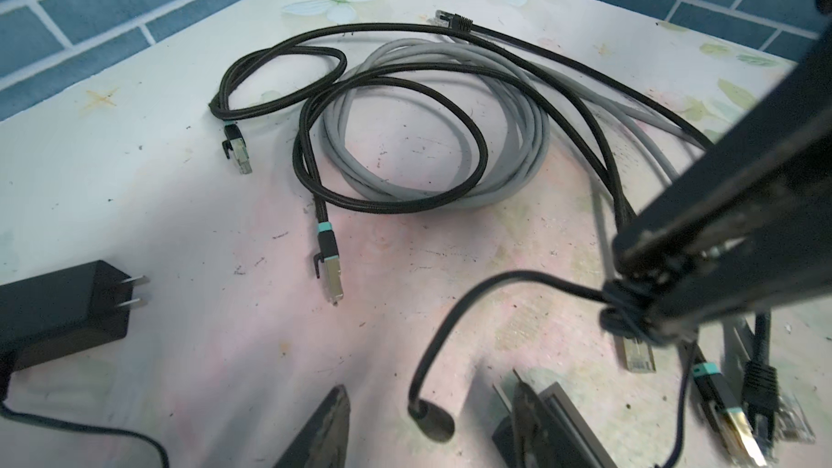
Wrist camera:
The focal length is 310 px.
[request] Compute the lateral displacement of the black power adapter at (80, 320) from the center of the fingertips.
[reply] left by 16.4 cm
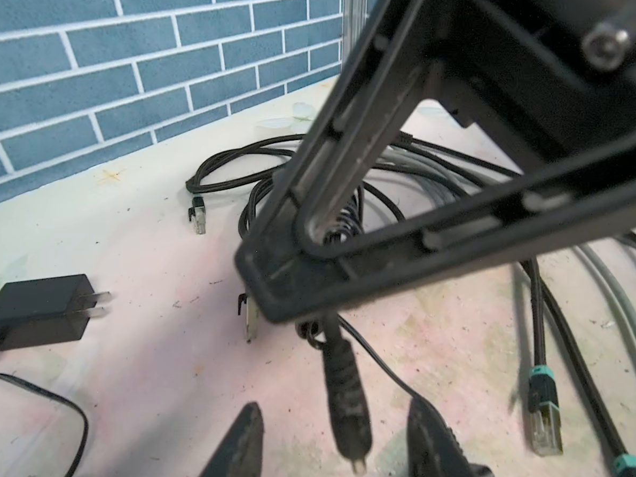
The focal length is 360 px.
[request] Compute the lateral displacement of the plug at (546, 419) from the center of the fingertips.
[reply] right by 11.4 cm
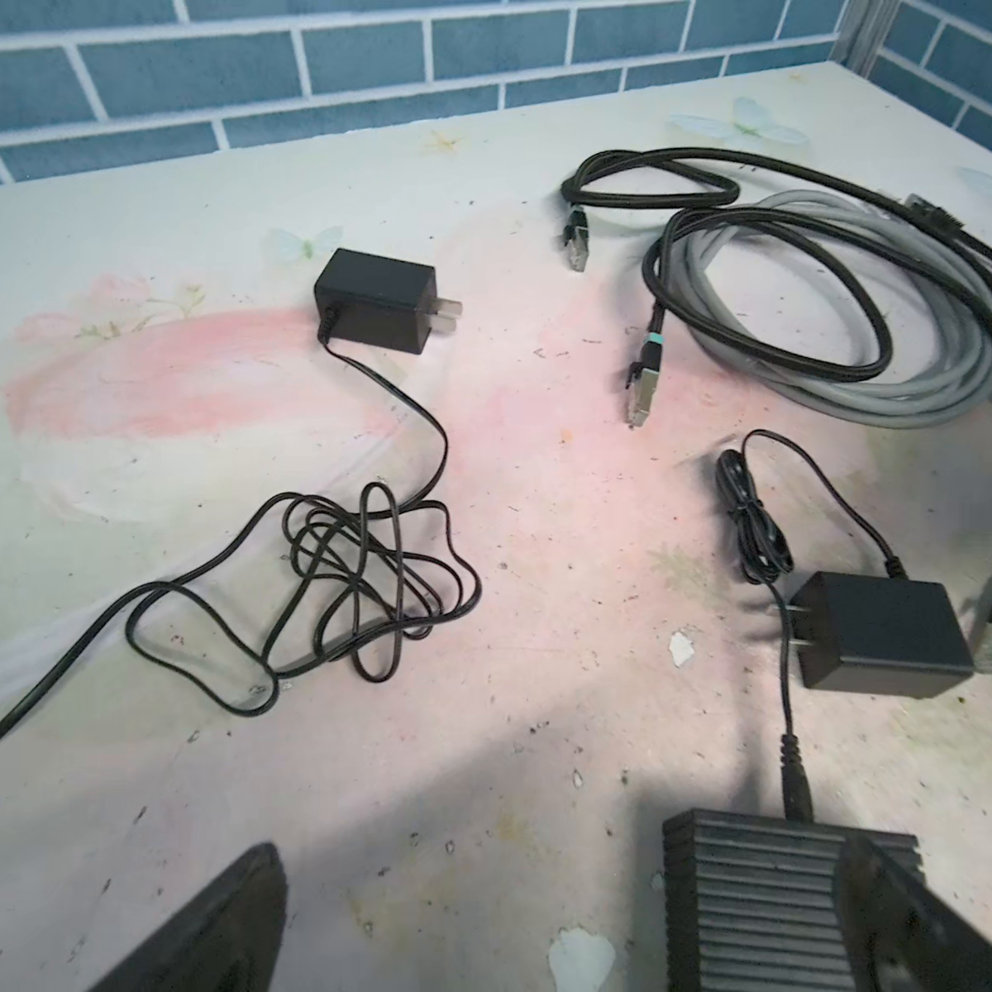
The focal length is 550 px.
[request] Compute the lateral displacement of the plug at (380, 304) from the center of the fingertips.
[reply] left by 7.8 cm
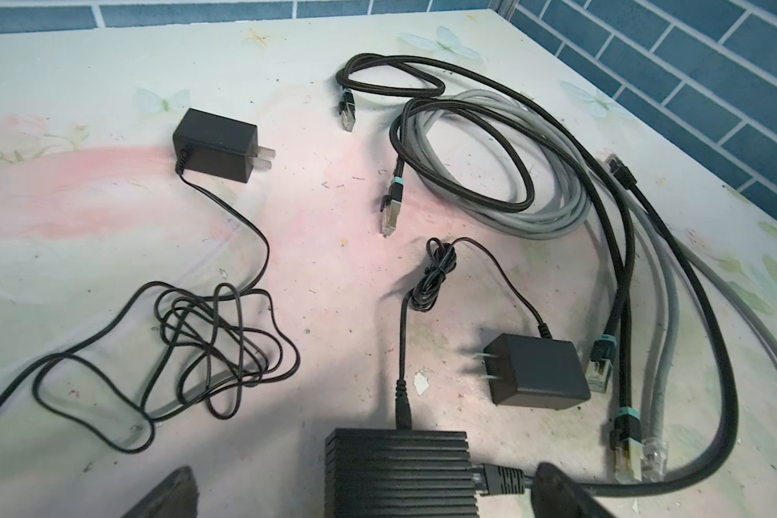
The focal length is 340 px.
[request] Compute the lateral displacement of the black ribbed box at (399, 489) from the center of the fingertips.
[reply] right by 1.8 cm
